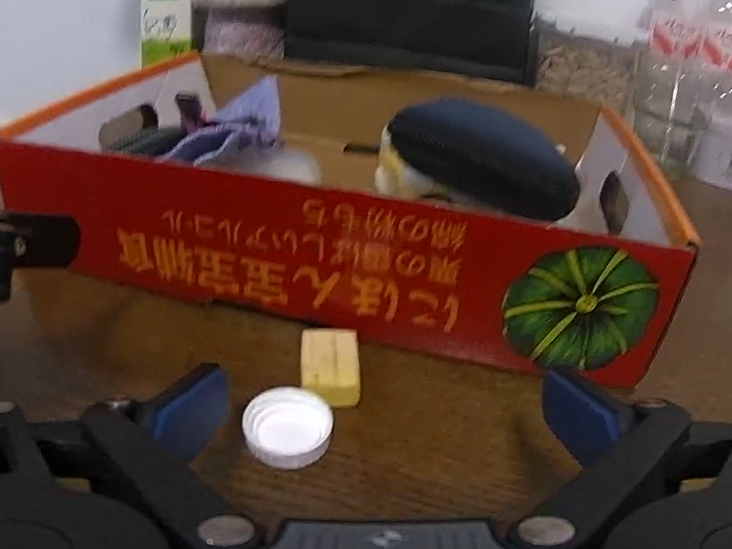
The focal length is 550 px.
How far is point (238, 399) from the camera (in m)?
0.19
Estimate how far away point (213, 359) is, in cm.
21.1
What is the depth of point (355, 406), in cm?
19.8
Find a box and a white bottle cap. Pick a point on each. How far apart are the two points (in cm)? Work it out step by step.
Box: at (589, 289), depth ≈ 19.3 cm
White bottle cap: at (287, 425), depth ≈ 17.3 cm
Offset across the image ≈ 11.7 cm
Depth offset = 19.3 − 17.3 = 2.0 cm
Straight-line distance = √(offset across the image² + depth offset²) = √(11.7² + 2.0²) = 11.9 cm
